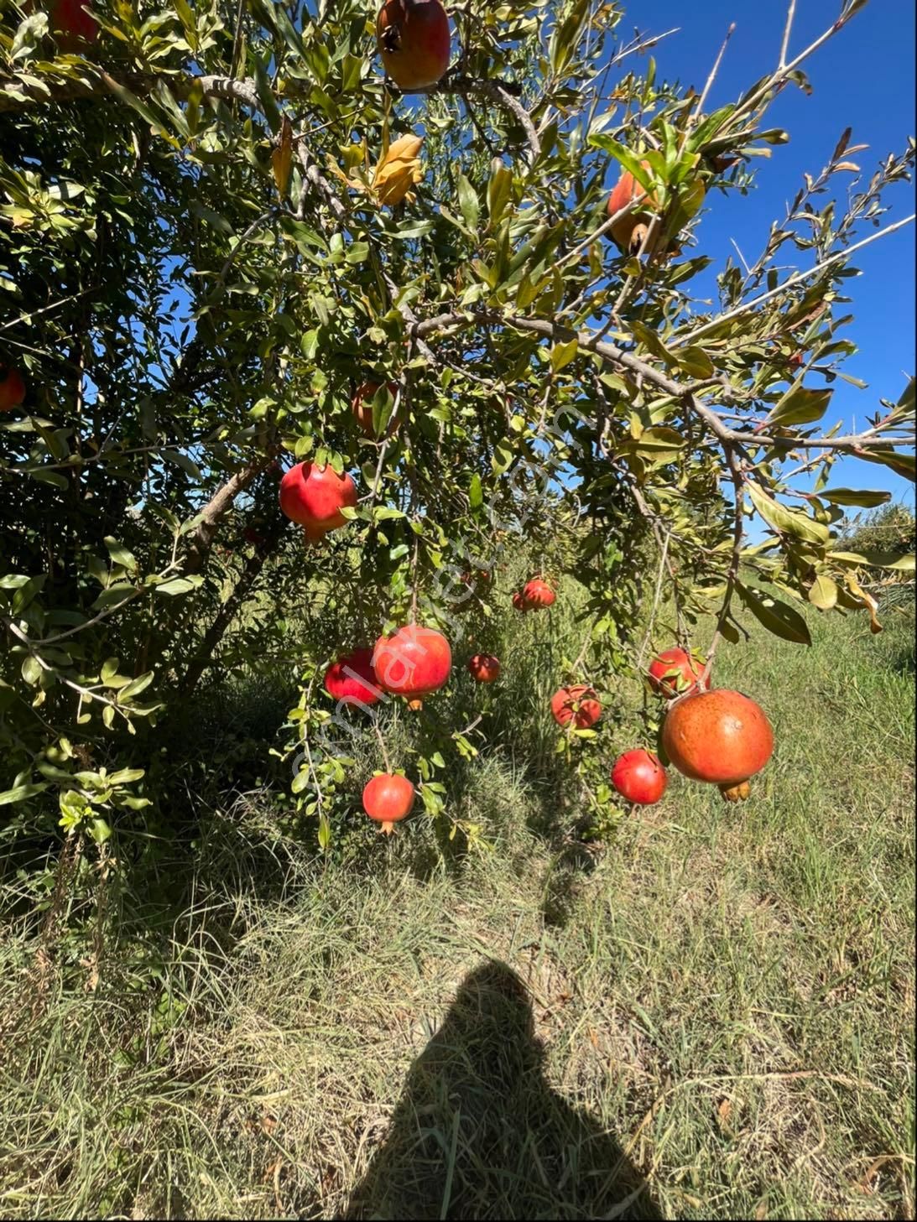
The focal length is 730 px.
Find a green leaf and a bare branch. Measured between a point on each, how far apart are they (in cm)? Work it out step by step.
Green leaf: at (786, 517), depth ≈ 50.8 cm
Bare branch: at (732, 559), depth ≈ 54.1 cm
Gap across the image ≈ 3.6 cm
Depth gap = 54.1 − 50.8 = 3.3 cm
Total distance = √(gap across the image² + depth gap²) = √(3.6² + 3.3²) = 4.9 cm
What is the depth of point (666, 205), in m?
0.52
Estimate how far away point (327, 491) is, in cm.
71.2
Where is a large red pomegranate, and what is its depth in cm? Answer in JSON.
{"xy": [718, 740], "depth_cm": 59.9}
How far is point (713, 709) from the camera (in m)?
0.61
